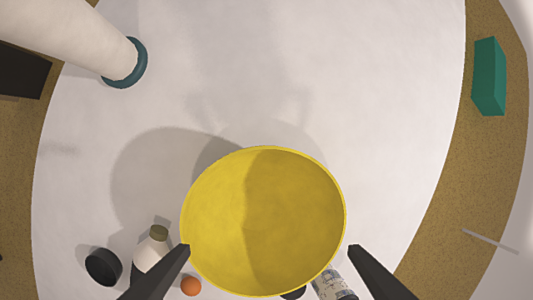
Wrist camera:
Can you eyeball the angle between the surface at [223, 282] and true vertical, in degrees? Approximately 4°.
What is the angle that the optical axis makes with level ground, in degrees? Approximately 80°.
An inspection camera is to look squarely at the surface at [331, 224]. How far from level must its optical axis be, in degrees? Approximately 10°.
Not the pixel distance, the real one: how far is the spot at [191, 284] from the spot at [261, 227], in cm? Approximately 16 cm.
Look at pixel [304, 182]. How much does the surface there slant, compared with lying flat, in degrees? Approximately 54°.
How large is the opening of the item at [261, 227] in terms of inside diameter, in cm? Approximately 20 cm.
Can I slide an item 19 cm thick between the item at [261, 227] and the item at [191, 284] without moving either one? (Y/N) N.
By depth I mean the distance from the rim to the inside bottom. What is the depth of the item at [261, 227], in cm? Approximately 10 cm.
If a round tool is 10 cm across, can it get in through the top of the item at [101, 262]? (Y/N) N.
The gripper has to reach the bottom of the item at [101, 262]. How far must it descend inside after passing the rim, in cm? Approximately 3 cm.
